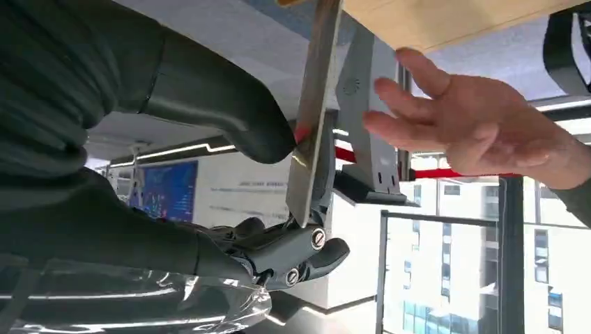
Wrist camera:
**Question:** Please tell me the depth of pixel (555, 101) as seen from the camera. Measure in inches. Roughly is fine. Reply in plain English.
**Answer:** The camera is separated from pixel (555, 101) by 102 in.

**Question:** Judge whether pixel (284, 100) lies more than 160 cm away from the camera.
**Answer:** yep

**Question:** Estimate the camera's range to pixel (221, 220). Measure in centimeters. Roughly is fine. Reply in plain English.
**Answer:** The z-distance from the camera to pixel (221, 220) is 465 cm.

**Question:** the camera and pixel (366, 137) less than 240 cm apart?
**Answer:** yep

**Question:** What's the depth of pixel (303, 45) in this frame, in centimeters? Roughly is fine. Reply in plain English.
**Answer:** In this image, the depth of pixel (303, 45) is roughly 202 cm.

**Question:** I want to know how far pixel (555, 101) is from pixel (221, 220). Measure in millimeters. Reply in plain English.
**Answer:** From pixel (555, 101) to pixel (221, 220) it is 4202 mm.

